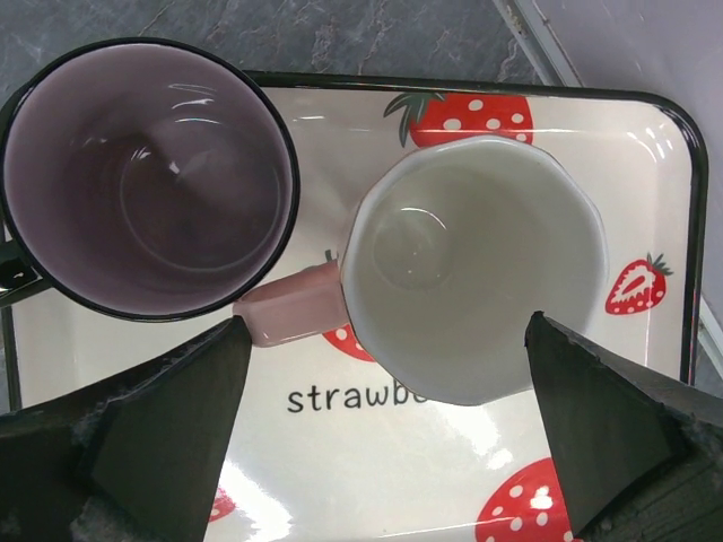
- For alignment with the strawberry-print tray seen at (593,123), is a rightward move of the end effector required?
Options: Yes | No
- Yes
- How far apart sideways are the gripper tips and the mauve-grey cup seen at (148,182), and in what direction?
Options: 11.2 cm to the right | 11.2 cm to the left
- 11.2 cm to the left
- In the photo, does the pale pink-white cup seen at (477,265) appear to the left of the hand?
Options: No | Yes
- No
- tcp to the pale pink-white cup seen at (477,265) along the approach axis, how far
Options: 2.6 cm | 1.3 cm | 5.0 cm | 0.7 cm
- 5.0 cm
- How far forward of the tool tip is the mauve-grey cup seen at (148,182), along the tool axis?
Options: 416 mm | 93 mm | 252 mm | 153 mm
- 93 mm
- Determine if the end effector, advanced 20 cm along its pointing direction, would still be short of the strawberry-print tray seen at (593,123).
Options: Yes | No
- No
